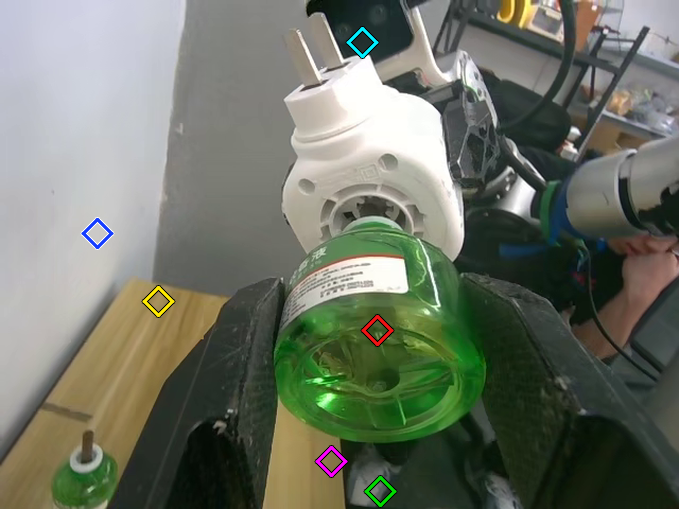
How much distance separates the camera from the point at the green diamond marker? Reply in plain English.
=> Its depth is about 36.1 inches.
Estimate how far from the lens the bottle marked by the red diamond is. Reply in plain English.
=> 3.1 inches, roughly.
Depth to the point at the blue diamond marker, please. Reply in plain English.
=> 17.4 inches from the camera.
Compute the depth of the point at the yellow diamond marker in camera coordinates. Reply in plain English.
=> About 21.5 inches from the camera.
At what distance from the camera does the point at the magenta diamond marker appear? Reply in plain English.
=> I'd say 16.7 inches.
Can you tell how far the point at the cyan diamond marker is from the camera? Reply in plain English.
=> Somewhere near 7.2 inches.
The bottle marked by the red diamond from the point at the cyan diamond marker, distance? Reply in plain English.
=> Estimated: 5.9 inches.
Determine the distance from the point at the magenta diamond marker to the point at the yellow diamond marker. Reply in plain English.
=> Around 11.7 inches.
